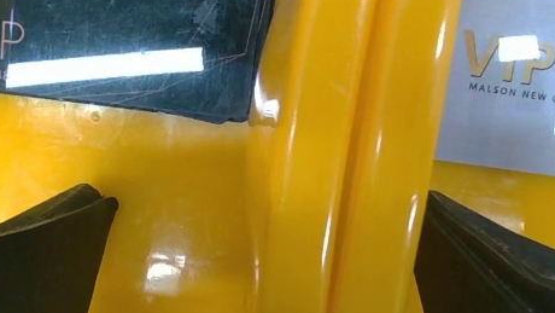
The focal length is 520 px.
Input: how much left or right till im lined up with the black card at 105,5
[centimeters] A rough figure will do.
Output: About 4 centimeters left.
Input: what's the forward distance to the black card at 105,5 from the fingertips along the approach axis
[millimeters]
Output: Close to 31 millimeters.
